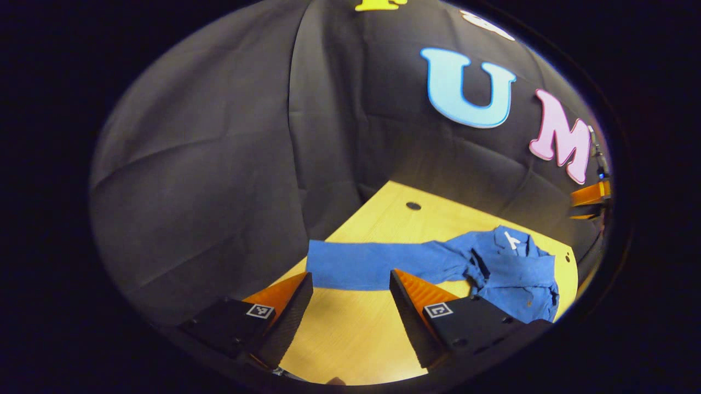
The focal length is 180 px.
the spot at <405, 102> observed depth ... 42.7 centimetres
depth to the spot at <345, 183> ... 70.3 centimetres
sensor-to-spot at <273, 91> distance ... 38.5 centimetres
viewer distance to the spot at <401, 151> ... 53.6 centimetres
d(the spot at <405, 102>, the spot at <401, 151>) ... 18.7 centimetres
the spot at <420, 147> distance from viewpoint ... 49.8 centimetres
